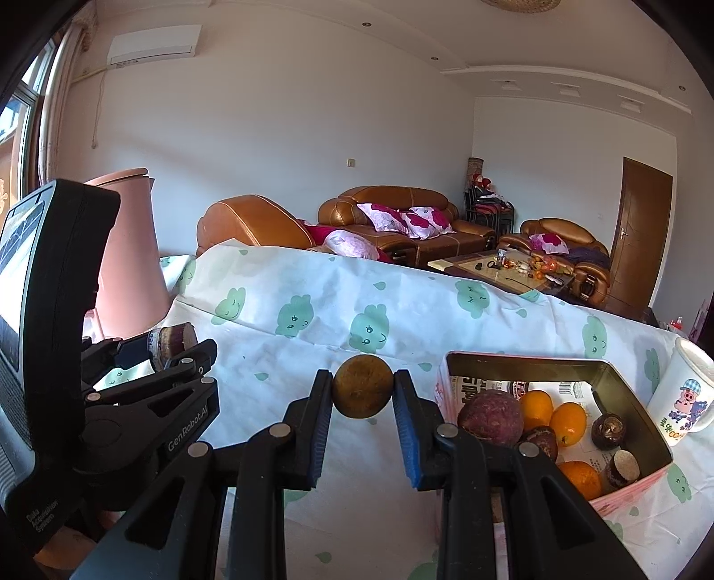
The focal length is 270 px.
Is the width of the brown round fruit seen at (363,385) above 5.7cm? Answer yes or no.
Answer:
No.
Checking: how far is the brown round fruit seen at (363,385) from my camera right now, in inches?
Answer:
Maybe 4.2in.
